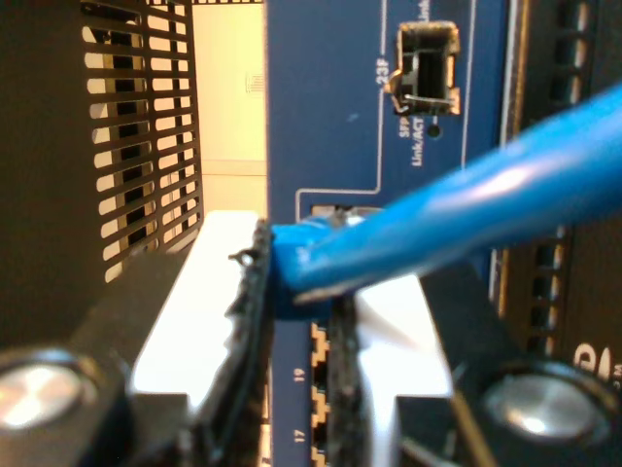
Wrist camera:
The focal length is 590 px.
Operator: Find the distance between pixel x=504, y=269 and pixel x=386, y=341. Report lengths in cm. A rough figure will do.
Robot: 4 centimetres
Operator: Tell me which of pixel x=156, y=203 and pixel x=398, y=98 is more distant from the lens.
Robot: pixel x=156, y=203
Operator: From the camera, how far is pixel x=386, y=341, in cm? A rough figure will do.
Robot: 7 centimetres
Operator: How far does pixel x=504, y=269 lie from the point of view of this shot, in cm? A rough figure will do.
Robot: 11 centimetres
